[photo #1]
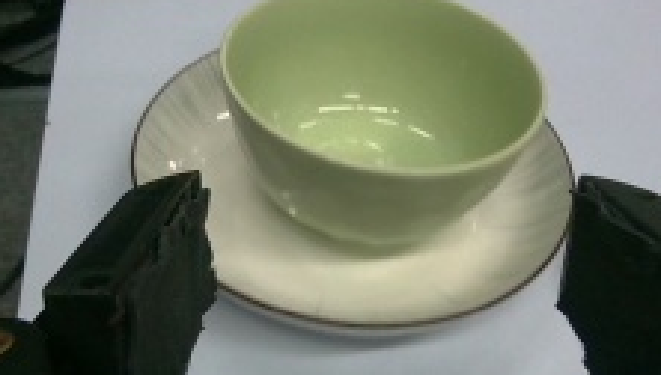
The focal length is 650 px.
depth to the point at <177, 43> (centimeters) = 36.5
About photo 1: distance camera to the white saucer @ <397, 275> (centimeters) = 25.1
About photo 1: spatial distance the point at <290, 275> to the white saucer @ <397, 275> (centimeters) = 4.2
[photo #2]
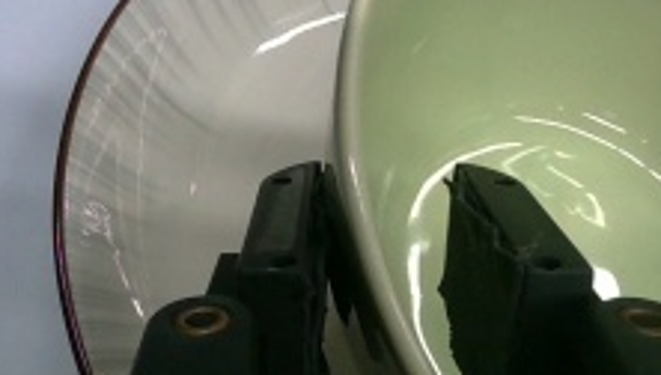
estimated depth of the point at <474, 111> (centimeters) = 14.4
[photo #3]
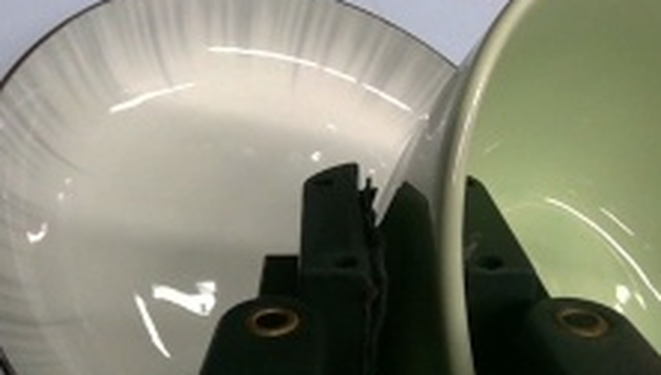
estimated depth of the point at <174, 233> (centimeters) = 18.6
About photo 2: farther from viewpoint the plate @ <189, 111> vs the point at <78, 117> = plate @ <189, 111>
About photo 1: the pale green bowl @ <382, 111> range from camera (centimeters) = 30.4
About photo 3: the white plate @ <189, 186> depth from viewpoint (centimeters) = 19.6
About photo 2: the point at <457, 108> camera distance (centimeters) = 13.9
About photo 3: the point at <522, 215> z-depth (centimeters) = 17.9
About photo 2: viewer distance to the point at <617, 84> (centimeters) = 15.1
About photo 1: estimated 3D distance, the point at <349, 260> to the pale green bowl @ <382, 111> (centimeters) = 8.3
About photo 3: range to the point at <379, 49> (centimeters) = 23.7
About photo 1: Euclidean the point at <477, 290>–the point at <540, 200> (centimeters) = 5.3
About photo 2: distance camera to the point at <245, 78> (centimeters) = 14.5
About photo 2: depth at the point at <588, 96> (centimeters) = 15.3
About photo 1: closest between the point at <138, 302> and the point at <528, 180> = point at <138, 302>
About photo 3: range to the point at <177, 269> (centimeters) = 18.0
